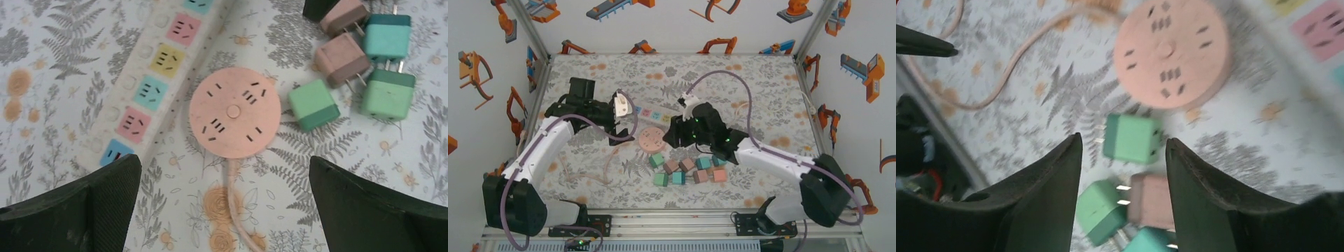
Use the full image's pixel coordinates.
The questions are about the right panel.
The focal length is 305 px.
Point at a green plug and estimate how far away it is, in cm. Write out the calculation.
Pixel: (1134, 139)
Edge pixels: (1104, 135), (1161, 143)
Span in pixels = sqrt((1161 - 1104)^2 + (143 - 135)^2) = 58 px
Physical span ≈ 5.1 cm
Depth = focal length * physical span / span in pixels = 305 * 5.1 / 58 = 26.8 cm
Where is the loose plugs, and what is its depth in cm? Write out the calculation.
Pixel: (1134, 219)
Edge pixels: (1140, 174), (1147, 226)
Span in pixels = sqrt((1147 - 1140)^2 + (226 - 174)^2) = 52 px
Physical span ≈ 4.2 cm
Depth = focal length * physical span / span in pixels = 305 * 4.2 / 52 = 24.6 cm
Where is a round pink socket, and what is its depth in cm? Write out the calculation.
Pixel: (1172, 48)
Edge pixels: (1115, 48), (1230, 52)
Span in pixels = sqrt((1230 - 1115)^2 + (52 - 48)^2) = 115 px
Physical span ≈ 10.0 cm
Depth = focal length * physical span / span in pixels = 305 * 10.0 / 115 = 26.5 cm
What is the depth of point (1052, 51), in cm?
34.8
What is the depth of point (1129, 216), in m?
0.26
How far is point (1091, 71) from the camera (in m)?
0.32
